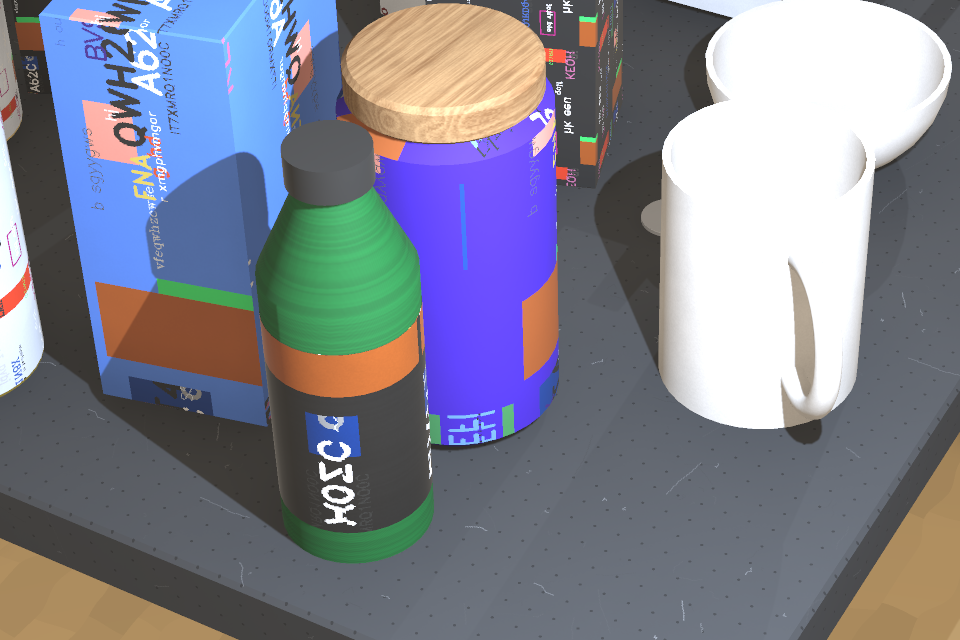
- distance between the box at (x=183, y=179) and the bowl at (x=837, y=65): 0.348 m
- camera depth of the bottle at (x=344, y=354): 0.789 m
- range to the mug at (x=763, y=265): 0.850 m
- estimated depth of the bowl at (x=837, y=65): 1.062 m
- distance from camera to the box at (x=183, y=179): 0.844 m
- the point at (x=794, y=138)-the point at (x=32, y=12) closer to camera: the point at (x=794, y=138)
- distant one of the point at (x=898, y=207), the point at (x=468, y=314): the point at (x=898, y=207)
